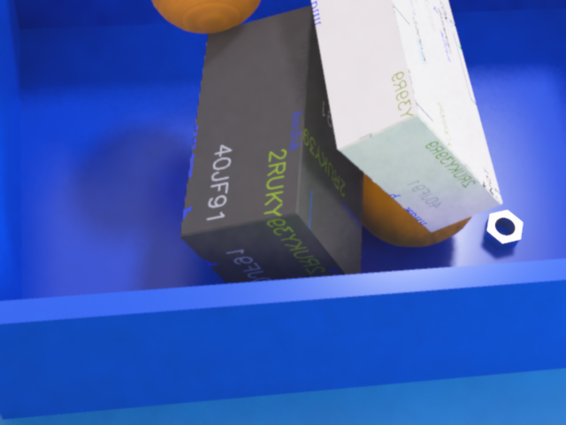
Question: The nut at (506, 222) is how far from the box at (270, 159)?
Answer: 18.8 centimeters or so.

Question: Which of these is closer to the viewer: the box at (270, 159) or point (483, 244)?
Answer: The box at (270, 159) is the nearer one.

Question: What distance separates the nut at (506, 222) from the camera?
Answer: It's roughly 60.9 centimeters from the lens.

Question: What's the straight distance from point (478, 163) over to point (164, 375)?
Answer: That's roughly 18.3 centimeters.

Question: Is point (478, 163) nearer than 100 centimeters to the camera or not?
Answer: Yes.

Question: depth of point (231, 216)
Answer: Depth: 47.5 centimeters.

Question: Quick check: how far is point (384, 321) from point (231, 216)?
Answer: Around 8.6 centimeters, point to point.

